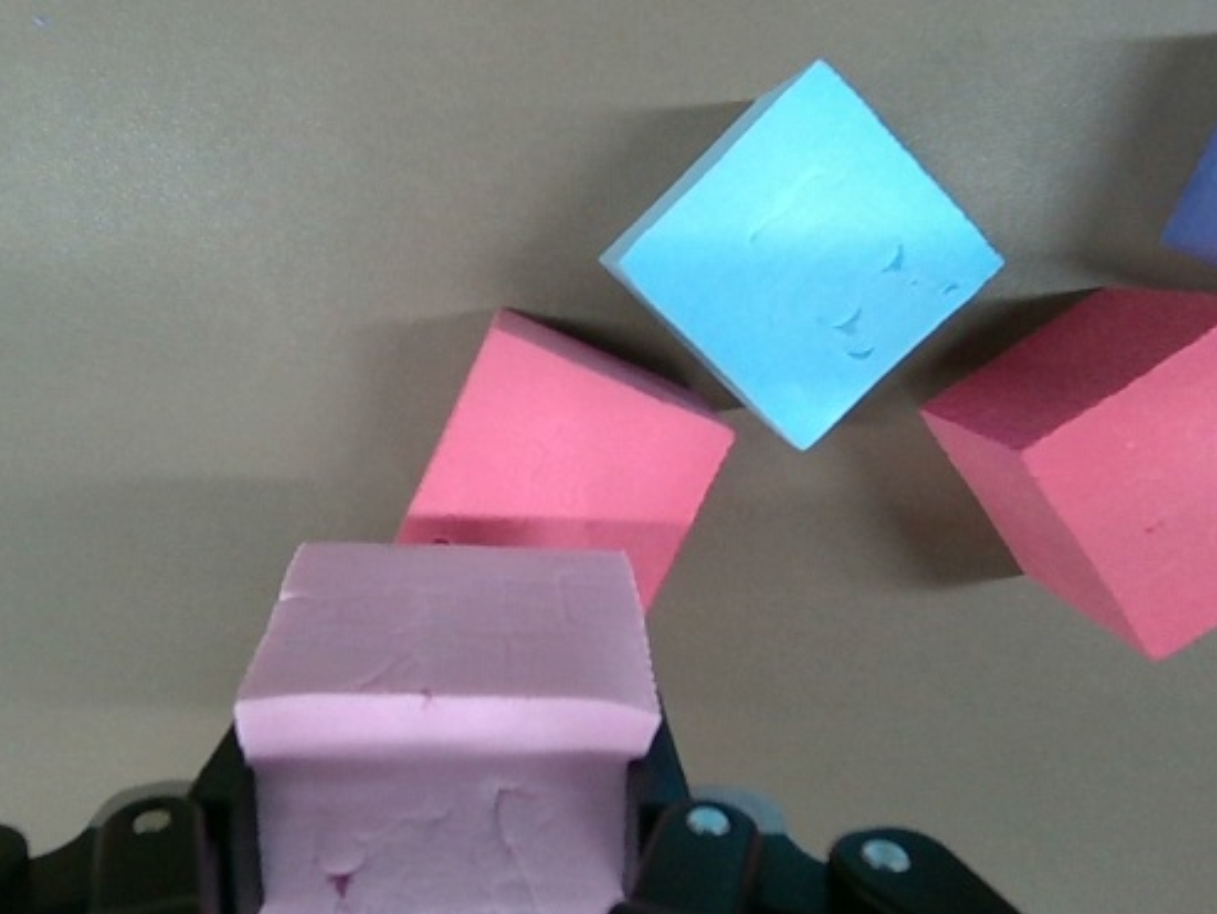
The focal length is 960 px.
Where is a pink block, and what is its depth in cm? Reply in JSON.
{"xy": [1124, 445], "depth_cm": 21.2}
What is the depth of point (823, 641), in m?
0.283
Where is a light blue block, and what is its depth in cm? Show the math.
Pixel: (805, 255)
Edge pixels: (703, 359), (909, 153)
Apparent size = sqrt((909 - 703)^2 + (359 - 153)^2) = 291 px
True size: about 6.1 cm
Depth = focal length * true size / apparent size = 960 * 6.1 / 291 = 20.1 cm
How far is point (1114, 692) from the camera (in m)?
0.284
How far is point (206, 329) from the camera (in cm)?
27.2
